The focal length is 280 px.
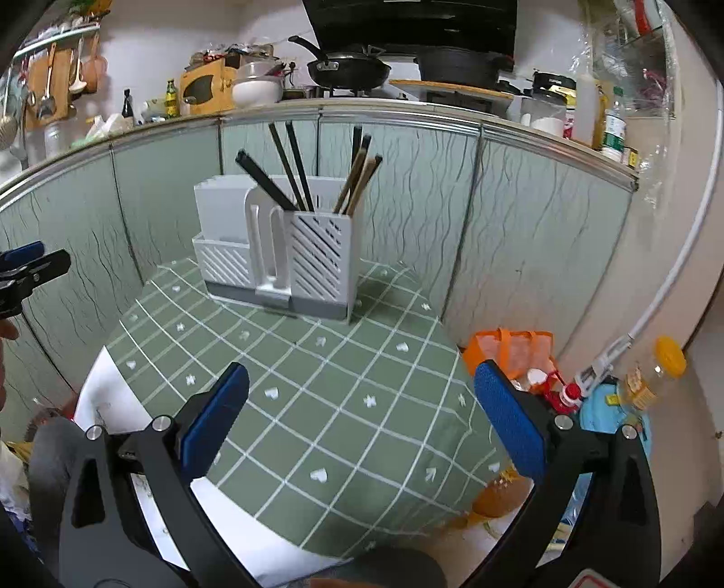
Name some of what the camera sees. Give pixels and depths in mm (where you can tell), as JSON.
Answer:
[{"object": "black frying pan", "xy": [349, 70], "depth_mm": 755}, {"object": "white utensil holder", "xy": [281, 253], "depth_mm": 343}, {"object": "orange bag", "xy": [512, 348], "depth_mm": 627}, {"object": "pale green cabinet doors", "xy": [521, 217], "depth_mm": 596}, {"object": "yellow-capped bottle", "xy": [656, 371]}]

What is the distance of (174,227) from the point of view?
32.66 inches

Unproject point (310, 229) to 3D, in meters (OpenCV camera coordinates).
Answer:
(-0.056, -0.069, 0.314)

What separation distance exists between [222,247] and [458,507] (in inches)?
17.99

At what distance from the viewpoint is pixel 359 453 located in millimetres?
241

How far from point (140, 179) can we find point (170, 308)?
1.923 ft

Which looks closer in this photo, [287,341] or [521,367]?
[287,341]

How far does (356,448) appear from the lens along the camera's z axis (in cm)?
24.6

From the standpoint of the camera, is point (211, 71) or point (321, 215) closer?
point (321, 215)

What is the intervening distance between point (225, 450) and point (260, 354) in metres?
0.138

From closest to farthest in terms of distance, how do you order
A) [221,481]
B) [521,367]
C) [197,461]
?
[197,461] < [221,481] < [521,367]

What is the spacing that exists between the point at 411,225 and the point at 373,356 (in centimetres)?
50.3

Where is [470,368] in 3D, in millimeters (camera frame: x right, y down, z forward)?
(275, 197, 627)

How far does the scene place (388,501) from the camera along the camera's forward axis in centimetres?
20.0

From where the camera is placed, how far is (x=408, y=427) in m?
0.264

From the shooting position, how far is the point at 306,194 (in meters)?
0.329

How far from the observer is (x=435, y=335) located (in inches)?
15.24

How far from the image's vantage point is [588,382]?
0.503 m
